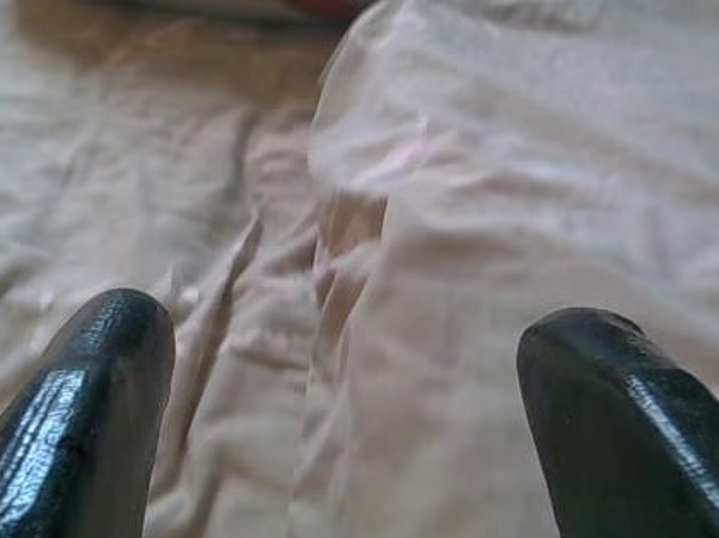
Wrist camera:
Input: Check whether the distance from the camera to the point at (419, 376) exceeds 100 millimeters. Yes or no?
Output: yes
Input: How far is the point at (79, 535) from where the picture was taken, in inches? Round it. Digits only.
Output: 2
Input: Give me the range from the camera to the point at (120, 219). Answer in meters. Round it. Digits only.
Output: 0.47
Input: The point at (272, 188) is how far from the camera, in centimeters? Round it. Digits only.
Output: 52
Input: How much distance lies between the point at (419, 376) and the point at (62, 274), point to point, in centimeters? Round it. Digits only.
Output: 26
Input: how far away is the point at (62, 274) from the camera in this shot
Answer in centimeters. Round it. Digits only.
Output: 42
